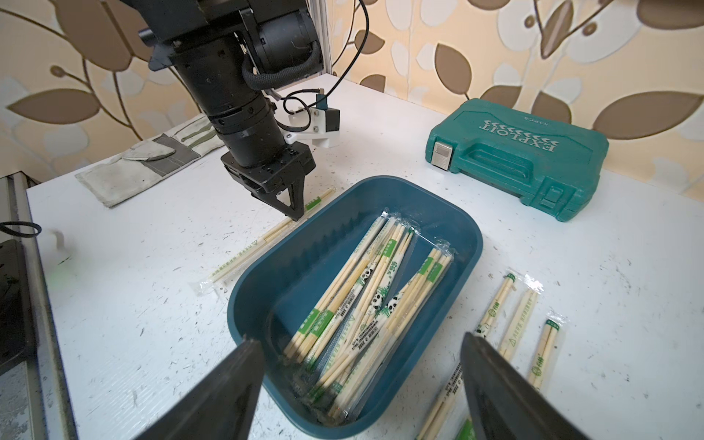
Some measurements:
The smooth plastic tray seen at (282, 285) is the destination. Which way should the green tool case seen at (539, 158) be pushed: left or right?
left
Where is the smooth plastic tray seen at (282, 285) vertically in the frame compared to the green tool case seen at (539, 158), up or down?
down
